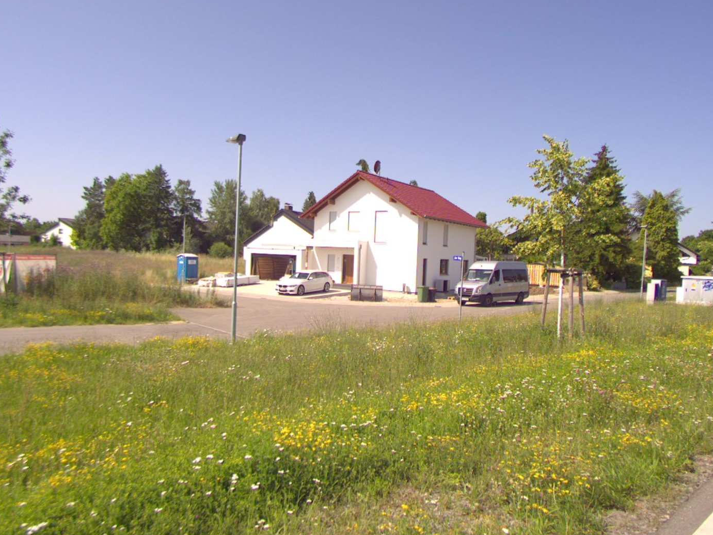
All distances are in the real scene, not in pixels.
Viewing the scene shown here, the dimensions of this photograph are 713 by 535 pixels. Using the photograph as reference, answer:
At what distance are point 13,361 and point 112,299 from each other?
12.3 metres

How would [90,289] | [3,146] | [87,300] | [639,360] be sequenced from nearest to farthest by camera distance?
[639,360], [3,146], [87,300], [90,289]

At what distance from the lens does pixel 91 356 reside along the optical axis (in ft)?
31.7

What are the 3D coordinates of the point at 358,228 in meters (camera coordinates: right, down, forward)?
(0.13, -2.75, 37.35)

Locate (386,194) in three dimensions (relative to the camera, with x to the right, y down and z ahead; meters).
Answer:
(2.12, -4.89, 35.91)

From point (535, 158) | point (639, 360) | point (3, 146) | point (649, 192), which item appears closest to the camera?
point (639, 360)

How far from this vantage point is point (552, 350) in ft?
28.7

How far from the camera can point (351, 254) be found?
37.8m

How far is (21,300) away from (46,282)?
298 centimetres

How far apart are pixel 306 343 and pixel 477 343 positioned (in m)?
3.54

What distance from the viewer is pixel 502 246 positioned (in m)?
56.2

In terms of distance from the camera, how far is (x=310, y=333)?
12004mm

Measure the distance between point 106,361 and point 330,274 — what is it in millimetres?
25772

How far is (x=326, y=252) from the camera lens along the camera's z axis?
38.9 m

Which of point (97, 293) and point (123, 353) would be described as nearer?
point (123, 353)

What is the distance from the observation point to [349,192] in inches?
1483

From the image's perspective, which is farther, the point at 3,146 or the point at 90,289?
the point at 90,289

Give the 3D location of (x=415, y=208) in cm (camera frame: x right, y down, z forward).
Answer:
(388, -369, 3374)

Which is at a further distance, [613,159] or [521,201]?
[613,159]

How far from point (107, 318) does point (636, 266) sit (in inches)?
2128

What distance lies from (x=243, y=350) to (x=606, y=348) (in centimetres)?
658

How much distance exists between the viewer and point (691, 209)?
67165 mm

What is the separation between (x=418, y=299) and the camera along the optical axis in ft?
108
